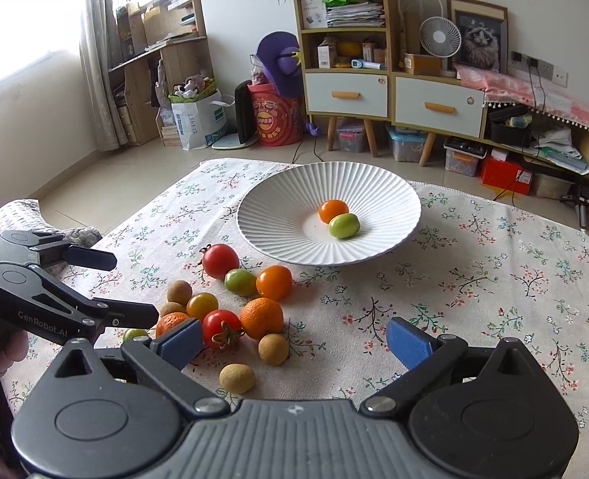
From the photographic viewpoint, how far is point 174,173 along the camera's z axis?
1.42 metres

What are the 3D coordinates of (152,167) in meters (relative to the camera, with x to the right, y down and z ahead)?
(-0.853, -0.442, 1.559)

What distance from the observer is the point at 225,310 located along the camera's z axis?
235 millimetres

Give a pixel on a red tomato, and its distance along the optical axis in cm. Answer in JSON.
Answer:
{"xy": [220, 260], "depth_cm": 29.3}

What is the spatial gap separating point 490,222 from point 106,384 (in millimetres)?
423

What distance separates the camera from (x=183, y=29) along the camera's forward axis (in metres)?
1.50

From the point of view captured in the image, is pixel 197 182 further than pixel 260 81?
No

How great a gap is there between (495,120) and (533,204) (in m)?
0.37

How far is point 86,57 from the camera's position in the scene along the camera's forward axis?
142.8cm

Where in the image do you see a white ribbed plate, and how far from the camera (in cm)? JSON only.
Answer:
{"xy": [281, 218], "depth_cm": 35.0}

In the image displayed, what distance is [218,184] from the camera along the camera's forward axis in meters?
0.49

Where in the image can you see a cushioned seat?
(17, 214)

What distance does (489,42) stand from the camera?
815 millimetres

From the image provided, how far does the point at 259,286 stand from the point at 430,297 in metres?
0.17

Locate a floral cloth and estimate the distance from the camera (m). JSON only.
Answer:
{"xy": [491, 280], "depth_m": 0.259}

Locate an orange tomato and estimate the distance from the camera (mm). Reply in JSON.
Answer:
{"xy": [333, 210], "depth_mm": 333}

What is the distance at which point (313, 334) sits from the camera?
24.1 cm

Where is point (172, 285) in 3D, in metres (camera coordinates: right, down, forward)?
(-0.125, 0.046, 0.277)

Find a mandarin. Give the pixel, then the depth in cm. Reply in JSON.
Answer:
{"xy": [261, 317], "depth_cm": 22.7}

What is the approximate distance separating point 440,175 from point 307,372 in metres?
1.12

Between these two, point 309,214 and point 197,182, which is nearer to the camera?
point 309,214

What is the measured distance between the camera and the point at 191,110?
145.3 centimetres

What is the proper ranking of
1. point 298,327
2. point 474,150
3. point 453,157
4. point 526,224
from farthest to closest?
point 453,157 → point 474,150 → point 526,224 → point 298,327
